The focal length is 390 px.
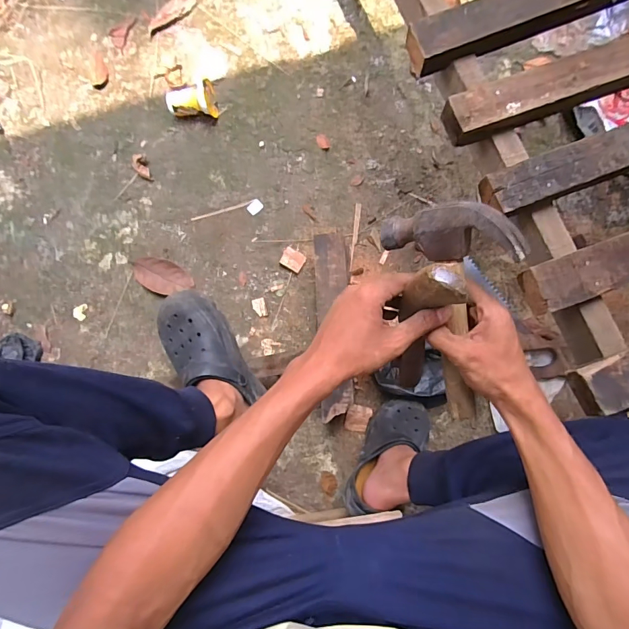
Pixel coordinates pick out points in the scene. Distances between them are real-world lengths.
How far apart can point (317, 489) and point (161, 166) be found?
770 millimetres

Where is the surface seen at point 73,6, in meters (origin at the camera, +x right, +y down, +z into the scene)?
(-0.547, -0.690, 0.970)

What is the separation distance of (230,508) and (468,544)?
244 mm

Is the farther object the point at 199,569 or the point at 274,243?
the point at 274,243

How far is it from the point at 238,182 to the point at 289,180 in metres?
0.111

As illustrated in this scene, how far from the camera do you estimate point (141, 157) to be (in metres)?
0.900

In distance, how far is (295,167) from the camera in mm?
903

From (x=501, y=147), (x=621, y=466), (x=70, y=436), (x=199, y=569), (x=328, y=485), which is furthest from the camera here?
(x=328, y=485)

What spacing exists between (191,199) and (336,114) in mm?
373

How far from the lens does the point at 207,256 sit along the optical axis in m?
0.871

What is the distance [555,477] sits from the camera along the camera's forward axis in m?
0.331

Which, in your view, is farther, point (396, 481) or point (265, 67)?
point (265, 67)

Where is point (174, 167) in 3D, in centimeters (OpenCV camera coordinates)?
(-30.7, -31.7, 90.4)

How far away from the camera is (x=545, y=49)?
94.3cm

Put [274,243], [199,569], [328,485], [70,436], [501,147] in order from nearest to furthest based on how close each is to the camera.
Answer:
[199,569] < [70,436] < [501,147] < [328,485] < [274,243]

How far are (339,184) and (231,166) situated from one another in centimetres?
24.2

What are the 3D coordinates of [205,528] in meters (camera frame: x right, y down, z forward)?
(-0.083, 0.164, 0.286)

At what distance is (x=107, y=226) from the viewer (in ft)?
2.888

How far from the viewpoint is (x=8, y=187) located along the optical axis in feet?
2.943

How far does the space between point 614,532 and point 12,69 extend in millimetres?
1324

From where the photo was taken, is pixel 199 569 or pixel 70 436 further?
pixel 70 436

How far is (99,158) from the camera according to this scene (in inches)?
35.46

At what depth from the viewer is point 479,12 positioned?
1.965ft
